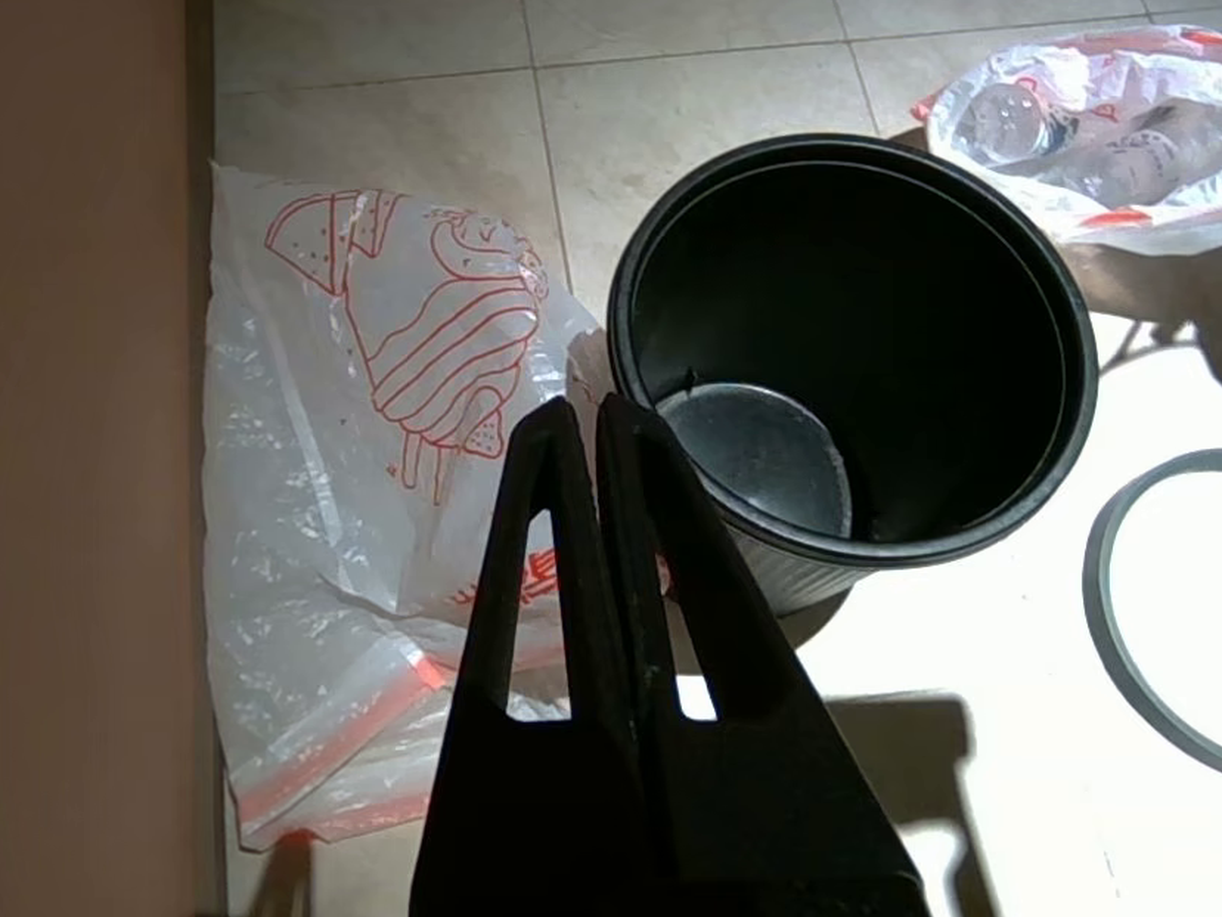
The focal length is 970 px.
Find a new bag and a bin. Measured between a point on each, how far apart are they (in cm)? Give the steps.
New bag: pixel (385, 371), depth ≈ 64.6 cm
Bin: pixel (855, 343), depth ≈ 67.8 cm
Difference in the image plane ≈ 32.8 cm
Depth difference = 67.8 - 64.6 = 3.2 cm
Total distance = √(difference in the image plane² + depth difference²) = √(32.8² + 3.2²) = 33.0 cm
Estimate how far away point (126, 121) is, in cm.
58.1
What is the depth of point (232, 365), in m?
0.677
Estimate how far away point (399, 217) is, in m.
0.649
